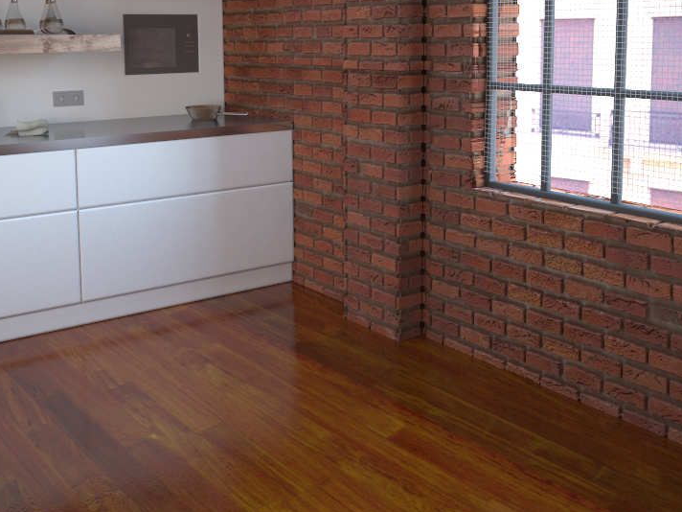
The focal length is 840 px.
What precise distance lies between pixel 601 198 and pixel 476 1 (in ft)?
2.93

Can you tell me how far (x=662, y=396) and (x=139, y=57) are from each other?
3086 mm

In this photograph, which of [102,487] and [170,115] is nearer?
[102,487]

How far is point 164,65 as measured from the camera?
4604 millimetres

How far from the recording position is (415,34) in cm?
344

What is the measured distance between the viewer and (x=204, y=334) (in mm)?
3814

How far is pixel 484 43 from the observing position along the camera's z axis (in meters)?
3.31

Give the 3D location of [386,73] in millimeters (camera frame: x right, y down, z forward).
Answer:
(195, -770, 3521)

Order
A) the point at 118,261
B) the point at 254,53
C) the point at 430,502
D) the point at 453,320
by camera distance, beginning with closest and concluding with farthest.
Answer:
1. the point at 430,502
2. the point at 453,320
3. the point at 118,261
4. the point at 254,53

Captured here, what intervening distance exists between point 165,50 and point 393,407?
251 cm

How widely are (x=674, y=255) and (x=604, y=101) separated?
162 inches

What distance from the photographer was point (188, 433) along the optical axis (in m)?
2.91

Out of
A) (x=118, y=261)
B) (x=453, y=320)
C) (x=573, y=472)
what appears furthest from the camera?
(x=118, y=261)

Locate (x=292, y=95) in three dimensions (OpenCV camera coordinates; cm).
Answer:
(-25, -83, 434)

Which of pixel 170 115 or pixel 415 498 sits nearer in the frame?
pixel 415 498

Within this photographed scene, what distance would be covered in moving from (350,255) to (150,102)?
155cm

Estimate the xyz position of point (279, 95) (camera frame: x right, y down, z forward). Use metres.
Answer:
(-0.33, -0.85, 4.44)

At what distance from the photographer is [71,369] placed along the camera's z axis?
3417mm

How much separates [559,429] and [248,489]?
1.08 meters

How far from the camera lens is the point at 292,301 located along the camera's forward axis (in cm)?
426

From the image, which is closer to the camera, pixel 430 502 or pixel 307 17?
pixel 430 502

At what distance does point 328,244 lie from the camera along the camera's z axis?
14.0 ft

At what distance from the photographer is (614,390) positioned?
10.0 ft
